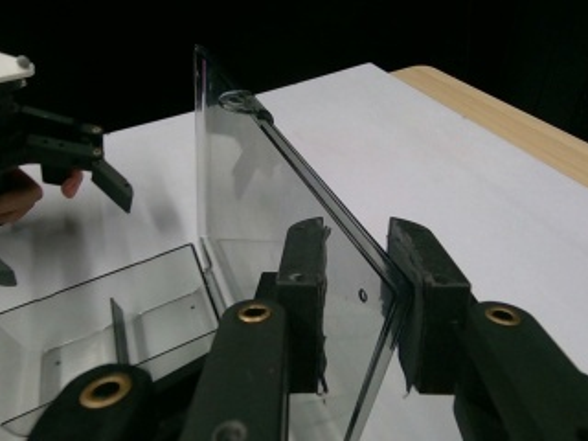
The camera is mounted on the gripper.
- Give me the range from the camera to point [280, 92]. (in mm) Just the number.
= 543
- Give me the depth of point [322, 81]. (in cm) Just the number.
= 55.6
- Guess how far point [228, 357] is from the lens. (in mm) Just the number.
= 57
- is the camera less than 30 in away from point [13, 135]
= Yep
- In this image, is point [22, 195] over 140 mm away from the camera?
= Yep
